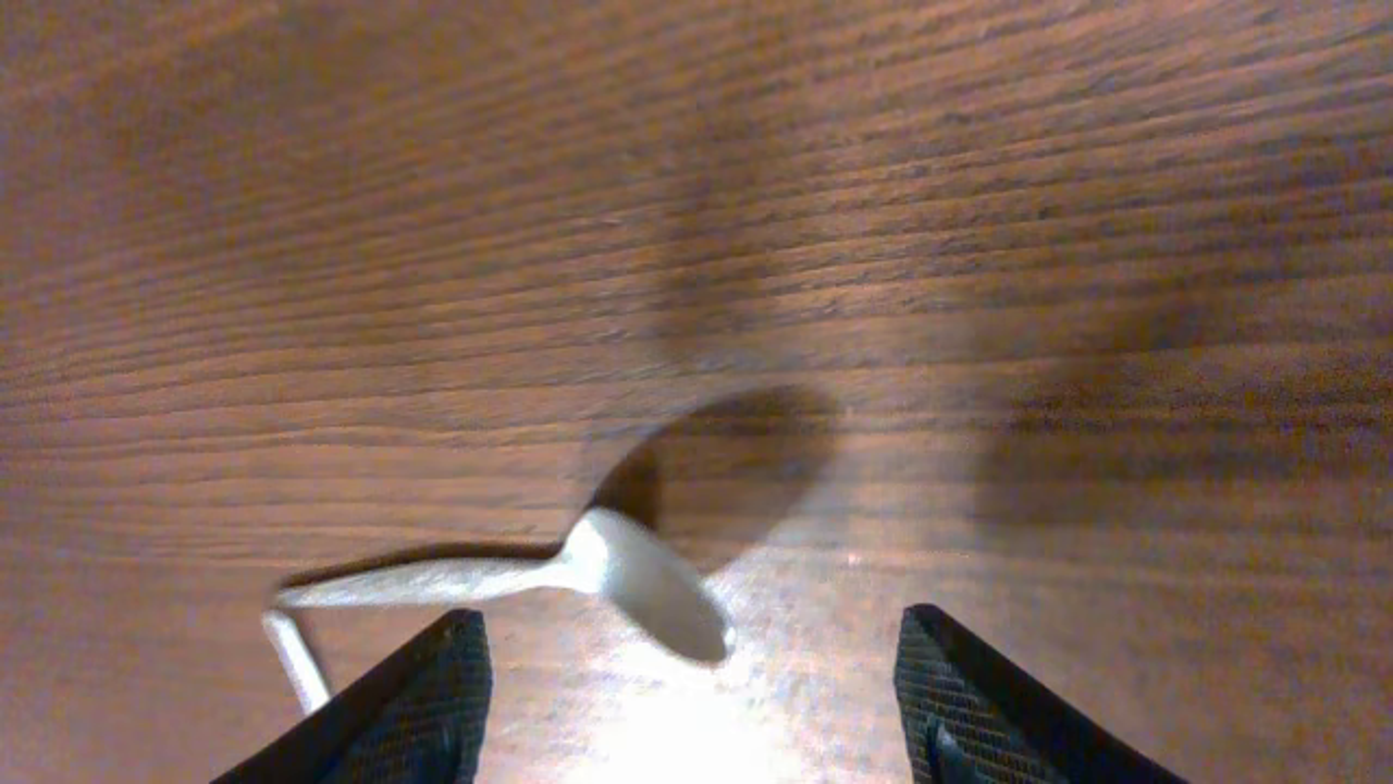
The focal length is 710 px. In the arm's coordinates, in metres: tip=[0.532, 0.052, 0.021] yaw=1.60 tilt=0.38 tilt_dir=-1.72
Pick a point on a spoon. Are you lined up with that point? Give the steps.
Spoon: pixel (617, 565)
Where the gripper would land: (752, 540)
Offset right in the picture ≈ -0.025 m
Offset up in the picture ≈ -0.011 m
Picture right, in the arm's axes = (cos(yaw), sin(yaw)) = (cos(1.60), sin(1.60)) = (-0.029, 1.000)
Picture up, in the arm's axes = (-sin(yaw), cos(yaw)) = (-1.000, -0.029)
Move = offset right * picture right + offset up * picture up = -0.025 * (-0.029, 1.000) + (-0.011) * (-1.000, -0.029) = (0.012, -0.025) m
New position = tip + move = (0.532, 0.052) + (0.012, -0.025) = (0.544, 0.027) m
Distance to move = sqrt(0.012^2 + (-0.025)^2) = 0.028 m
Lined up (within 0.02 m)? 0.028 >= 0.02, so no
